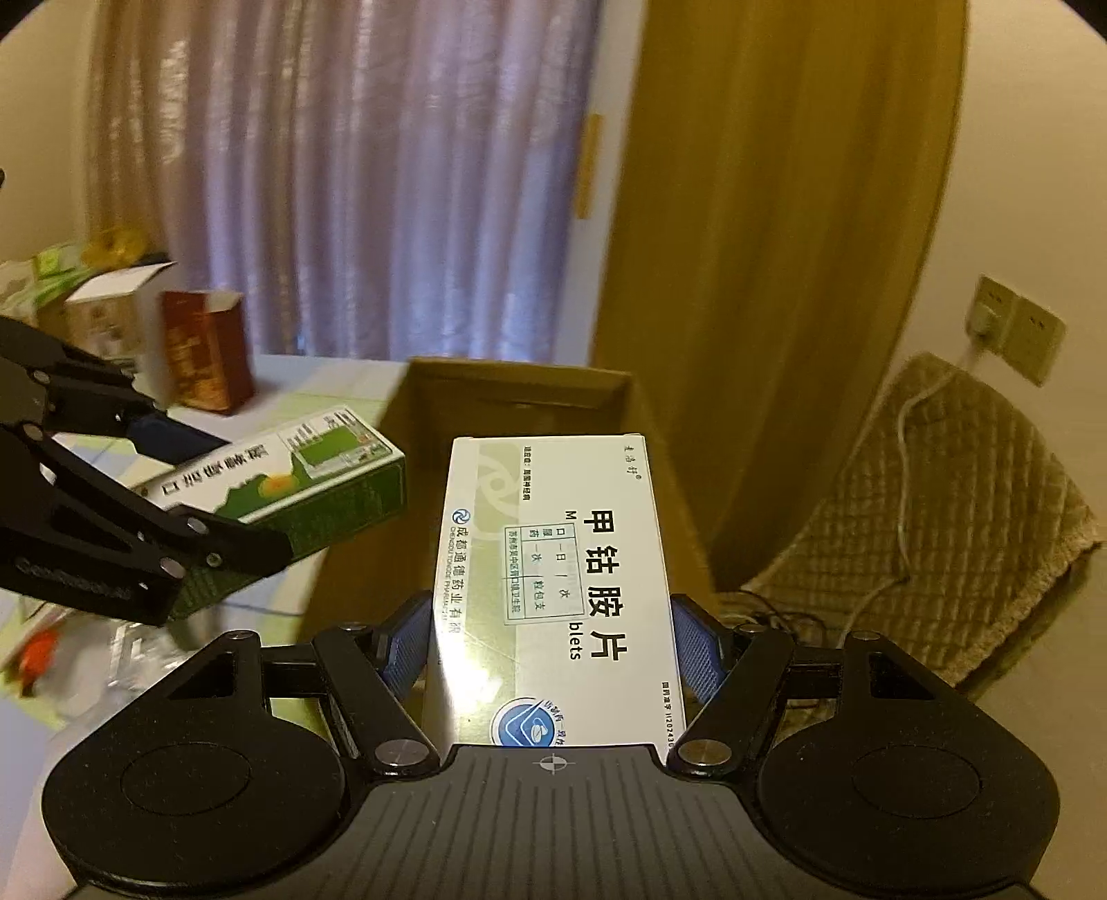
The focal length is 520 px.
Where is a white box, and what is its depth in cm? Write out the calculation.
Pixel: (553, 574)
Opposite edges: (435, 590), (668, 597)
Size in pixels = sqrt((668 - 435)^2 + (597 - 590)^2) = 233 px
Real size: about 6.2 cm
Depth = focal length * real size / size in pixels = 520 * 6.2 / 233 = 13.8 cm
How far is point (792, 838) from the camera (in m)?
0.04
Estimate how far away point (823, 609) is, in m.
0.73
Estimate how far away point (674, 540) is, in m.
0.32
